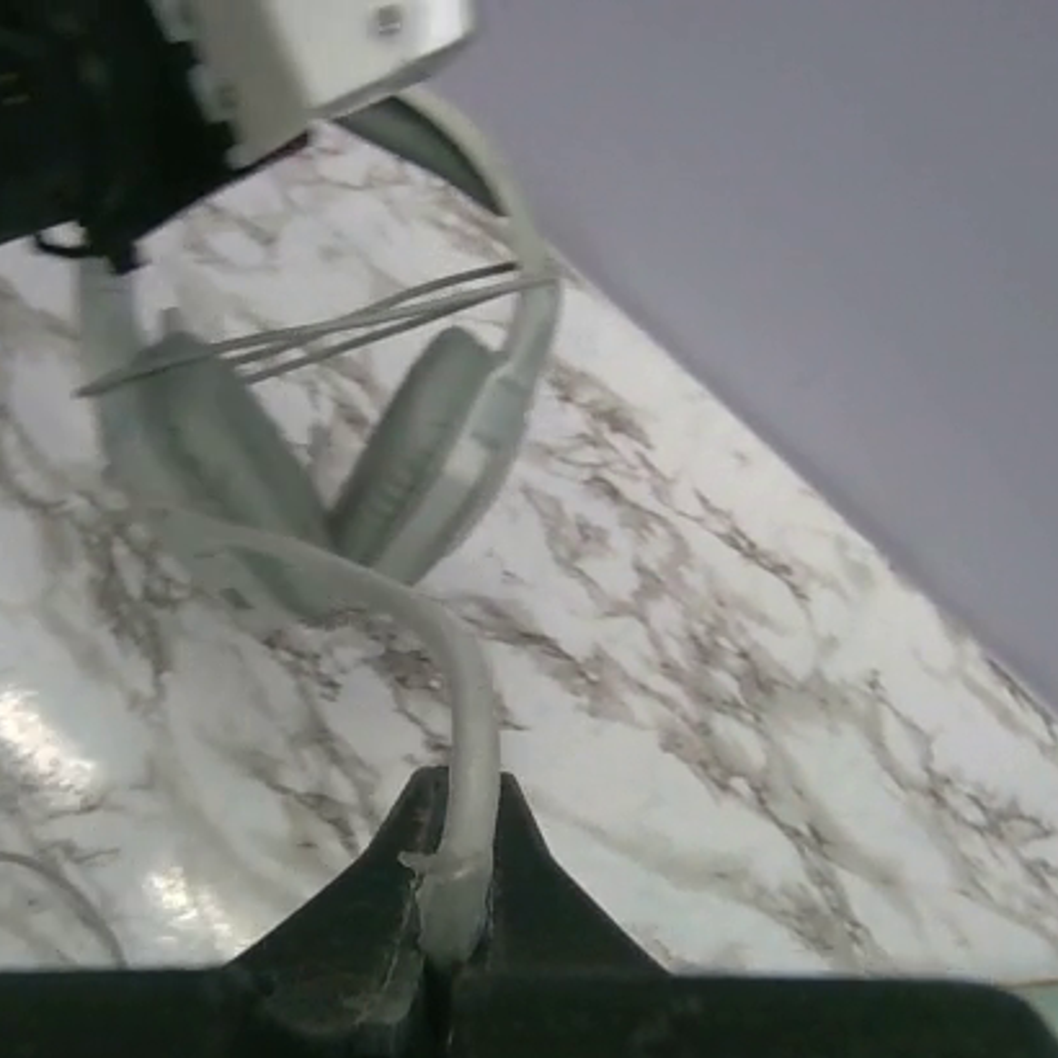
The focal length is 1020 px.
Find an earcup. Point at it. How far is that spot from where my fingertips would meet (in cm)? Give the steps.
Where the fingertips would meet: at (458, 759), depth ≈ 14.9 cm
Earcup: at (416, 437), depth ≈ 38.8 cm
Ahead = object depth − fingertip depth = 38.8 − 14.9 = 23.9 cm
Right of the fingertips ≈ -2.6 cm
Down from the fingertips ≈ -9.1 cm
Straight-line distance = √(ahead² + right² + down²) = √(23.9² + (-2.6)² + (-9.1)²) = 25.7 cm
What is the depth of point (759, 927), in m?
0.56
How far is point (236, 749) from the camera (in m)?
0.53
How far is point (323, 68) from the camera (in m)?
0.22
